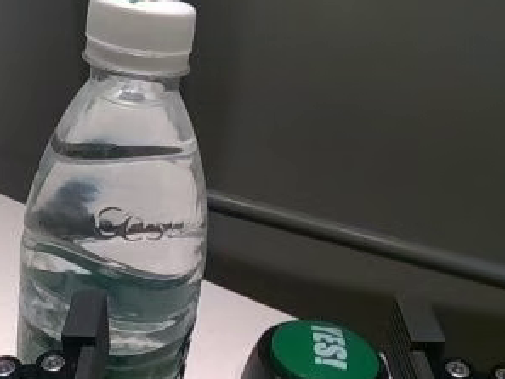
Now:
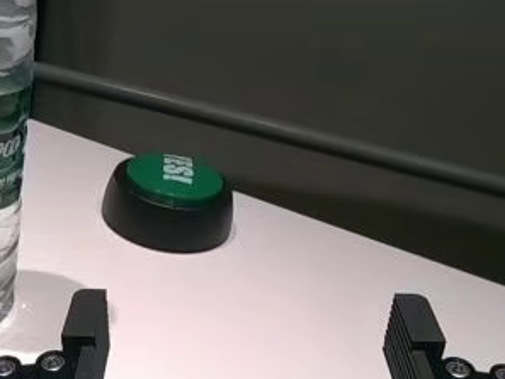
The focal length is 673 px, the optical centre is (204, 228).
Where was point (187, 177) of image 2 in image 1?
[341, 361]
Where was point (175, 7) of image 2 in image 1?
[294, 110]
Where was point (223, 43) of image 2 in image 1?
[343, 147]
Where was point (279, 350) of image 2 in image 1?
out of view
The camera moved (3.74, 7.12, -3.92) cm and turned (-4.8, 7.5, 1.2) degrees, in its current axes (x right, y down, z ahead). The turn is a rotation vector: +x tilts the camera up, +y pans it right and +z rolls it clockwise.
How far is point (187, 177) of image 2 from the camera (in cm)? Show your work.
Match in image 1: (341, 361)
Lens distortion: small
Without the rotation = (341, 361) rotated by (4.8, -7.5, -1.2) degrees = (252, 299)
Shift in y = 299 - 177 = 122 px
Pixels from centre = 299 - 228 = 71 px
Depth = (focal length * move down - pixels from centre * move ahead) / shift = (673 * 7.12 - 71 * (-3.92)) / 122 = (4791.76 - (-278.32)) / 122 = 5070.08 / 122 = 41.6 cm
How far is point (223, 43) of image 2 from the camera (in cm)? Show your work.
Match in image 1: (343, 147)
Lens distortion: small
Without the rotation = (343, 147) rotated by (4.8, -7.5, -1.2) degrees = (252, 89)
Shift in y = 89 - 43 = 46 px
Pixels from centre = 89 - 228 = -139 px
Depth = (focal length * move down - pixels from centre * move ahead) / shift = (673 * 7.12 - (-139) * (-3.92)) / 46 = (4791.76 - 544.88) / 46 = 4246.88 / 46 = 92.3 cm
